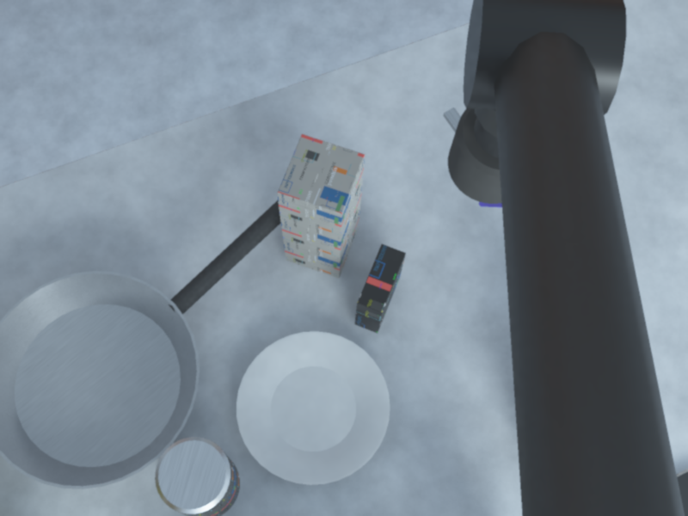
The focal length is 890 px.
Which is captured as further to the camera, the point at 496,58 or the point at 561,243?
the point at 496,58

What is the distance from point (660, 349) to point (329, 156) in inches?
18.03

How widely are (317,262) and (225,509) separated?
0.954ft

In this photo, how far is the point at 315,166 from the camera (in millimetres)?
882

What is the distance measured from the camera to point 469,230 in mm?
1078

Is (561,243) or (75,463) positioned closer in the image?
(561,243)

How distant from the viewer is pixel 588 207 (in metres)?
0.41

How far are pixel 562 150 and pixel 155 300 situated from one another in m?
0.66

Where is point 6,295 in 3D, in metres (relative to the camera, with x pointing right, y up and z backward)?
(-0.395, -0.044, -1.040)

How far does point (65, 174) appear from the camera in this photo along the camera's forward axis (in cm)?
109.3

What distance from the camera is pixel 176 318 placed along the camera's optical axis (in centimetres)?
99.6

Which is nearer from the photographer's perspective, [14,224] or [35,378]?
[35,378]

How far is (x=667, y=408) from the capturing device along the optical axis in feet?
3.31

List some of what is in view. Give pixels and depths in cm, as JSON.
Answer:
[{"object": "plate", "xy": [313, 408], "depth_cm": 99.8}, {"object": "can", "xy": [197, 478], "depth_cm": 86.7}, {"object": "box", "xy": [321, 205], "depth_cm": 86.9}]

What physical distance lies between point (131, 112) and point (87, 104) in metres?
0.09

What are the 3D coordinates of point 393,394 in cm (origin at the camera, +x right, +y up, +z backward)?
(5.6, -15.5, -100.9)

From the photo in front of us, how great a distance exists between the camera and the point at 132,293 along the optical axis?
3.336ft

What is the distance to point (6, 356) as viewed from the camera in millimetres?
993
